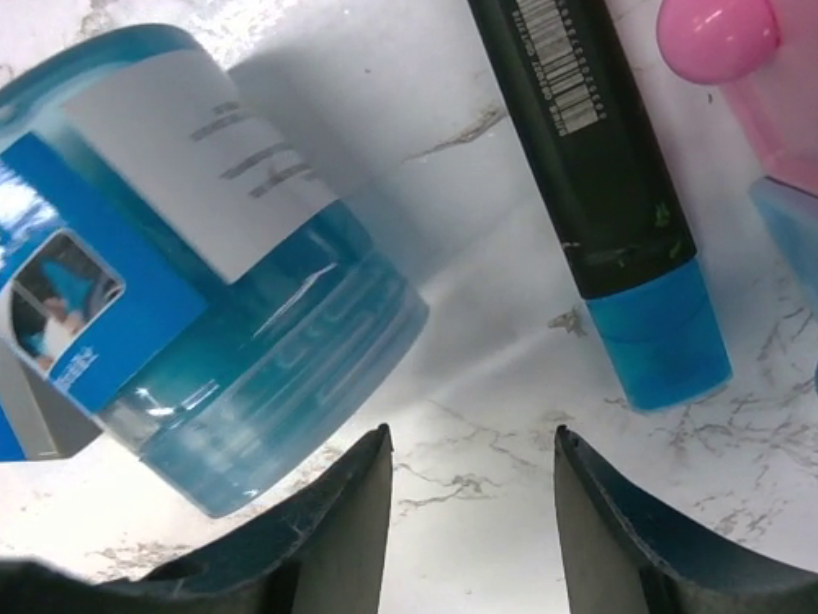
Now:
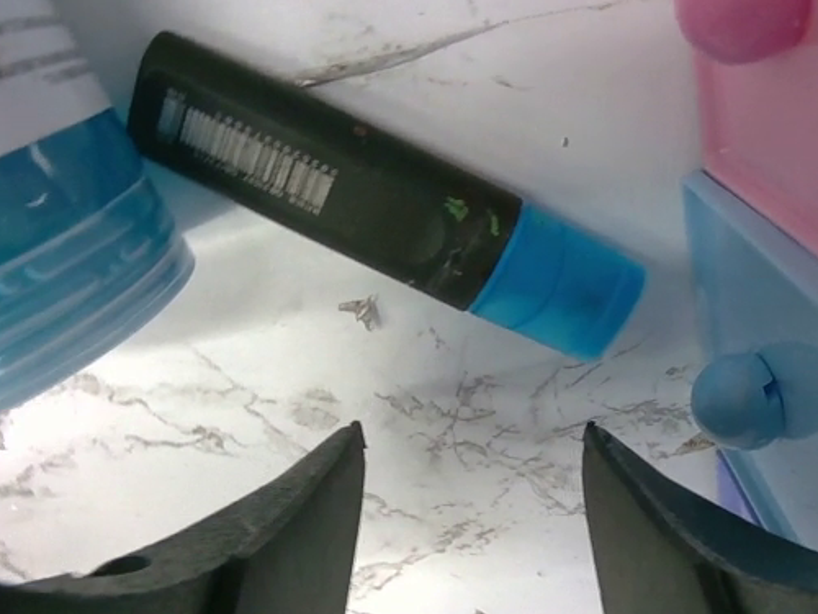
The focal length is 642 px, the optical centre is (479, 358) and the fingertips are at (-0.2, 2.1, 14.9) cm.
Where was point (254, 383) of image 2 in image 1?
[493, 421]
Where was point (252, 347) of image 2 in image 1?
[484, 386]
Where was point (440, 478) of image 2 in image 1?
[692, 472]
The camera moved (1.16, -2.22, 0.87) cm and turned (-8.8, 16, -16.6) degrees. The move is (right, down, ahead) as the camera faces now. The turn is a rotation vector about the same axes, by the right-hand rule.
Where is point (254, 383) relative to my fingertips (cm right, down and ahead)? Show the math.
Same point in image 1: (493, 421)
Lens distortion: small
With the camera's turn undone = (493, 421) rotated by (8.8, -16, 16.6) degrees = (307, 298)
Parallax in y = 298 - 383 = -85 px
Pixels from centre = 298 - 358 = -60 px
Depth = (focal length × move down - pixels from centre × move ahead) / parallax = (642 × (-2.22) - (-60) × 0.87) / (-85) = (-1425.24 - (-52.2)) / (-85) = -1373.04 / (-85) = 16.2 cm
Right of the camera = (x - centre x) × depth / focal length = (254 - 479) × 16.2 / 642 = -5.7 cm
Down from the camera = (y - centre y) × depth / focal length = (383 - 358) × 16.2 / 642 = 0.6 cm
From the fingertips = (right, down, depth) - fingertips = (-5.7, 0.6, 16.2) - (-0.2, 2.1, 14.9) = (-5.5, -1.5, 1.3) cm
Would the fingertips close on that exact spot? no
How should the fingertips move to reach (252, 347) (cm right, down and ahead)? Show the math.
Same point in image 1: (484, 386)
Lens distortion: small
With the camera's turn undone = (484, 386) rotated by (8.8, -16, 16.6) degrees = (308, 260)
Parallax in y = 260 - 347 = -87 px
Pixels from centre = 260 - 358 = -98 px
Depth = (focal length × move down - pixels from centre × move ahead) / parallax = (642 × (-2.22) - (-98) × 0.87) / (-87) = (-1425.24 - (-85.26)) / (-87) = -1339.98 / (-87) = 15.4 cm
Right of the camera = (x - centre x) × depth / focal length = (252 - 479) × 15.4 / 642 = -5.4 cm
Down from the camera = (y - centre y) × depth / focal length = (347 - 358) × 15.4 / 642 = -0.3 cm
From the fingertips = (right, down, depth) - fingertips = (-5.4, -0.3, 15.4) - (-0.2, 2.1, 14.9) = (-5.2, -2.4, 0.5) cm
Would the fingertips close on that exact spot? no
